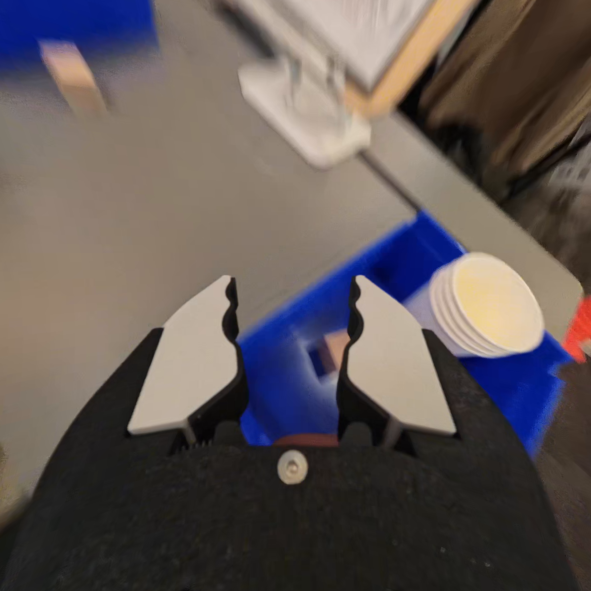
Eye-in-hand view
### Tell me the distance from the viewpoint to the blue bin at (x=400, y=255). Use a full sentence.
From the lens, the blue bin at (x=400, y=255) is about 33 centimeters away.

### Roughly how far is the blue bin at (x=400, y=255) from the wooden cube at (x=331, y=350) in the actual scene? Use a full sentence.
Taking depth into account, the blue bin at (x=400, y=255) and the wooden cube at (x=331, y=350) are 17 centimeters apart.

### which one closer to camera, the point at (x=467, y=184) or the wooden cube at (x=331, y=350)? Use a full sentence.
Of the point at (x=467, y=184) and the wooden cube at (x=331, y=350), the lower depth value goes to the wooden cube at (x=331, y=350).

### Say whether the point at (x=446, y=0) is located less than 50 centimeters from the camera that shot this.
yes

